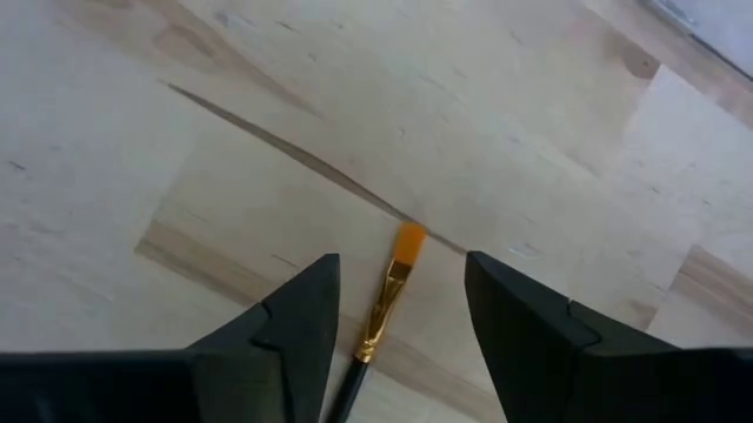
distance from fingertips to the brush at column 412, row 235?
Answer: 0.5 inches
